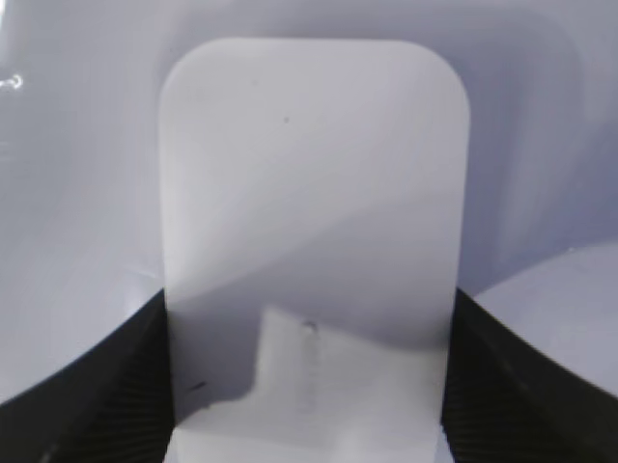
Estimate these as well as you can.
Question: What is the Euclidean distance between the eraser at (314, 194) and the spot at pixel (159, 389) (inches)? Return JSON.
Answer: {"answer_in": 2}

Question: the depth at the spot at pixel (172, 311) (inches)? Return JSON.
Answer: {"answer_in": 4}

Question: How much is the distance from the spot at pixel (344, 148) to the spot at pixel (172, 311) (inches)? Return JSON.
Answer: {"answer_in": 2}

